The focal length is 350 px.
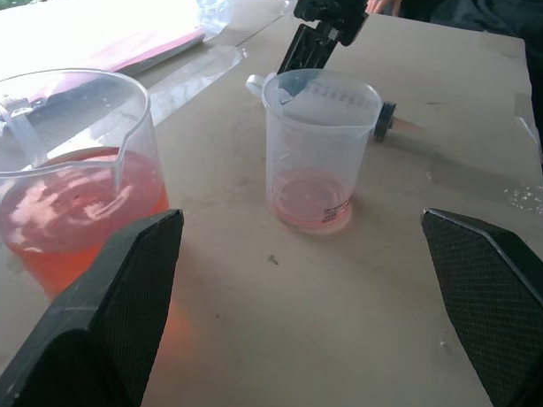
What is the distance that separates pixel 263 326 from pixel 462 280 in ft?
0.427

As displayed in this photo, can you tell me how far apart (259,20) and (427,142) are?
13.66 inches

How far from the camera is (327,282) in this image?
212 mm

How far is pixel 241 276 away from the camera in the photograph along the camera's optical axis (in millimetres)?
213

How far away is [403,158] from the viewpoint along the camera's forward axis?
300 millimetres

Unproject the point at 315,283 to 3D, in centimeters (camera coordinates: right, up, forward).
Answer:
(2.6, -4.8, 21.1)

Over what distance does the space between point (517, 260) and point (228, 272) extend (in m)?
0.169

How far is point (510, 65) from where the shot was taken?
0.460m

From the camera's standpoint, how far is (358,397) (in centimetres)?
16.3

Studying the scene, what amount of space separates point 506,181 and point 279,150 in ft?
0.652

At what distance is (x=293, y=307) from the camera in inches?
7.81

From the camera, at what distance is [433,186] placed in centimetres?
27.7

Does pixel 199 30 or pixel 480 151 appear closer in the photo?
pixel 480 151

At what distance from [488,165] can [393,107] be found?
0.095m

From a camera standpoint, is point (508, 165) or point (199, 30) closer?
point (508, 165)

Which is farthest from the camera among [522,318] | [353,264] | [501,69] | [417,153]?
[501,69]

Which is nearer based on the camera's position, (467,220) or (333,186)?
(467,220)

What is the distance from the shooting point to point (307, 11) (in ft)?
0.887

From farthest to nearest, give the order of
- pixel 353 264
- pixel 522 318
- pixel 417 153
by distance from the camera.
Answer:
pixel 417 153 → pixel 353 264 → pixel 522 318

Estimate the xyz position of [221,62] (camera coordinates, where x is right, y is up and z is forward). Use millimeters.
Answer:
(-60, 171, 425)

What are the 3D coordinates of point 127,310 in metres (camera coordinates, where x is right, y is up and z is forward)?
(-0.026, -0.019, 0.064)

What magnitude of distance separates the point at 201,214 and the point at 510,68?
1.490ft

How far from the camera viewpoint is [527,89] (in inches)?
16.25
